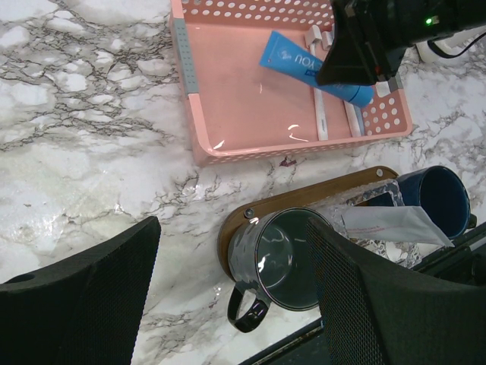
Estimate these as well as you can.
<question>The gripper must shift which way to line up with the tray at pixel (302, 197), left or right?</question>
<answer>right</answer>
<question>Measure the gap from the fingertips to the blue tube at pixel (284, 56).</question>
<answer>10.8in</answer>
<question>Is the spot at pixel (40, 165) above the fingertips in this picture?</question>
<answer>yes</answer>
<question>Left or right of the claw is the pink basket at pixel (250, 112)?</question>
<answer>right</answer>
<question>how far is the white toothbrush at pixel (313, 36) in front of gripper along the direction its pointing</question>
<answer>14.6in</answer>
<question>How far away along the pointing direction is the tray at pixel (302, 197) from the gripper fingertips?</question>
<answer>5.9in</answer>
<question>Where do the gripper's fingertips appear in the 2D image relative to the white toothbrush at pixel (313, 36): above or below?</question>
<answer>below</answer>
